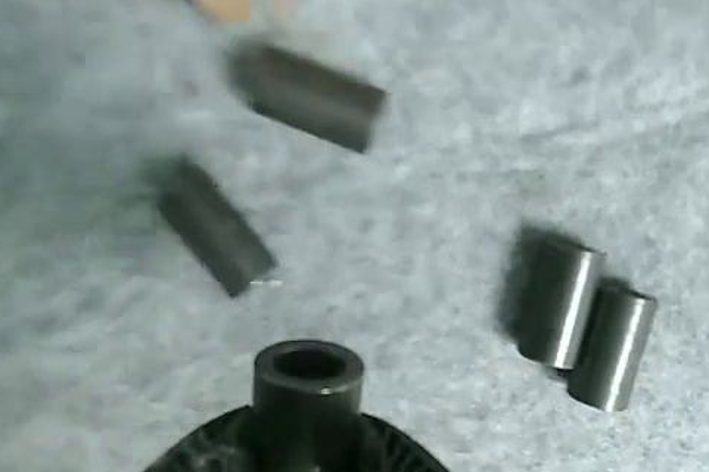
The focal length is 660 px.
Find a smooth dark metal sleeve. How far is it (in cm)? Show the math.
Position in the image: (286, 87)
Opposite edges: (290, 126), (316, 62)
Apparent size = √((316 − 290)² + (126 − 62)²) = 69 px
Real size ≈ 1.8 cm
Depth = focal length × real size ÷ apparent size = 660 × 1.8 ÷ 69 = 17.2 cm
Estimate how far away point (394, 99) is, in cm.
18.5
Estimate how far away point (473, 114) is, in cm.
18.6
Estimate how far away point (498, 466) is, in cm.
21.4
